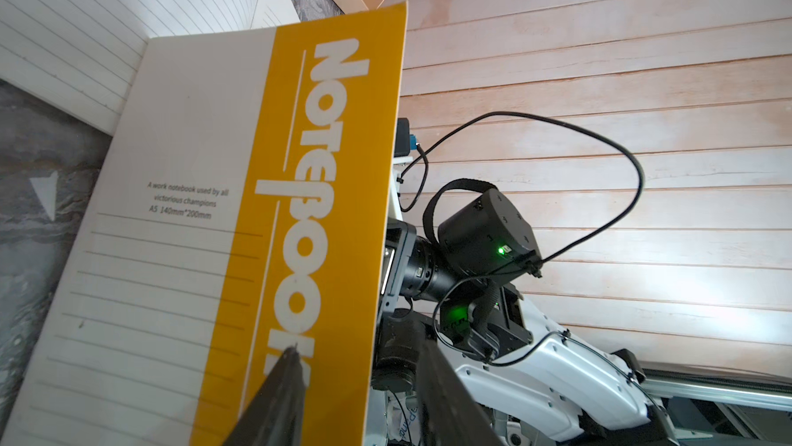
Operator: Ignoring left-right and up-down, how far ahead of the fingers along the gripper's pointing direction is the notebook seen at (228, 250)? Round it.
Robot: Roughly 3 cm
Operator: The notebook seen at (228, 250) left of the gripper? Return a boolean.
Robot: True
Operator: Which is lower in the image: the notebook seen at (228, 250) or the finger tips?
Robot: The finger tips
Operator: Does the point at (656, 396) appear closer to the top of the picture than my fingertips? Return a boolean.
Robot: False
